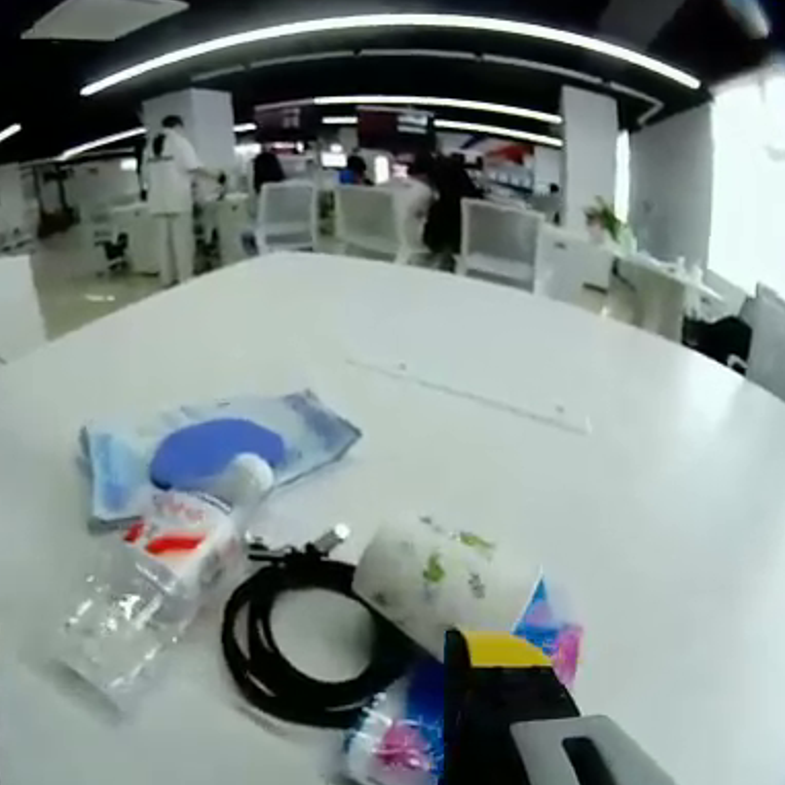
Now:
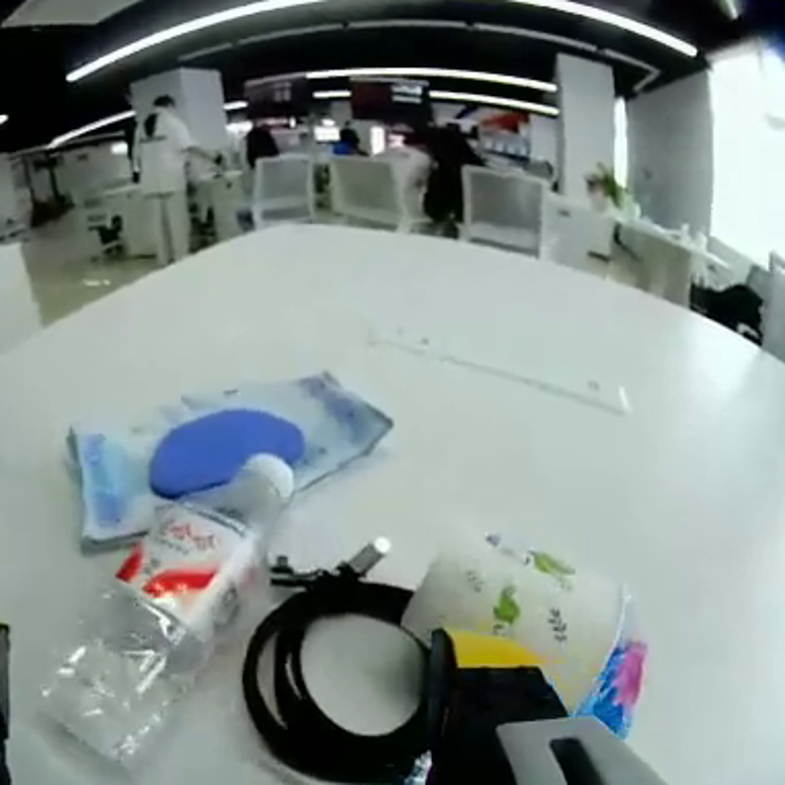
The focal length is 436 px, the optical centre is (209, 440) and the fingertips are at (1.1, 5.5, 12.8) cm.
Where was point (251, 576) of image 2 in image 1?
[232, 547]
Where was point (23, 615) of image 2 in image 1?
[31, 583]
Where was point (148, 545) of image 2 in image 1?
[149, 517]
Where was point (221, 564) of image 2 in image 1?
[208, 533]
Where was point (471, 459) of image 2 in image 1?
[432, 468]
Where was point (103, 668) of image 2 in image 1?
[103, 621]
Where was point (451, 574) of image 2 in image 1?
[390, 545]
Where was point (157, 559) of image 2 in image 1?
[156, 526]
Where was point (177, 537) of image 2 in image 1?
[173, 511]
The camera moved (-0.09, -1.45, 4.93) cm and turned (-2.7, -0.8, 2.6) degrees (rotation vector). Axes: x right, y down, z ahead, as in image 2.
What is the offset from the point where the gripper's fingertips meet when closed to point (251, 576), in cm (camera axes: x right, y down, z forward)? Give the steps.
Match in image 1: (232, 547)
Lens distortion: small
With the camera's turn undone = (232, 547) rotated by (2.7, 0.8, -2.6) degrees = (242, 524)
Shift in y = 524 − 576 = -52 px
Pixels from centre = 524 − 440 = 84 px
Depth = (focal length × move down − pixels from centre × move ahead) ÷ shift = (436 × (-1.45) − 84 × 4.93) ÷ (-52) = (-632.2 − 414.12) ÷ (-52) = -1046.32 ÷ (-52) = 20.1 cm
Right of the camera ≈ 2.0 cm
Down from the camera ≈ 6.5 cm
Offset = (right, down, depth) − fingertips = (2.0, 6.5, 20.1) − (1.1, 5.5, 12.8) = (0.9, 1.0, 7.3) cm
Would closing now pinch that exact spot? no
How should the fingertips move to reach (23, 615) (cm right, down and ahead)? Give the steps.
Match in image 1: (31, 583)
Lens distortion: too large to triangulate
Depth by eye ≈ 22.7 cm
Right of the camera ≈ -11.0 cm
Down from the camera ≈ 10.4 cm
Offset = (right, down, depth) − fingertips = (-11.0, 10.4, 22.7) − (1.1, 5.5, 12.8) = (-12.1, 4.9, 9.9) cm
Would closing now pinch that exact spot? no
